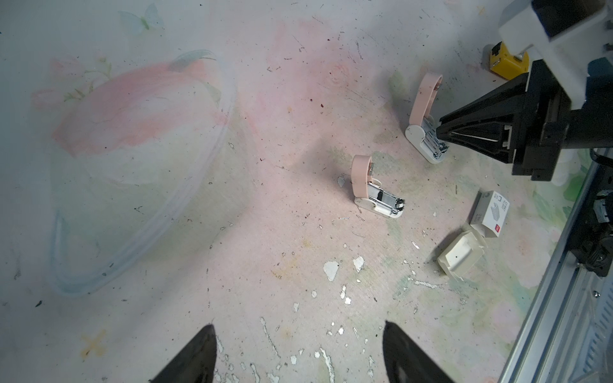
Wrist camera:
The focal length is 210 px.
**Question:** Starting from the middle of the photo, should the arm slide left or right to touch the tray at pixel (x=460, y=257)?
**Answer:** right

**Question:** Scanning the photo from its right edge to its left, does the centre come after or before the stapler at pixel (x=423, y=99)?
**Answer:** after

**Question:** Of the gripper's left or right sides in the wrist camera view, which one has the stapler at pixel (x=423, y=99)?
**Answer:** right

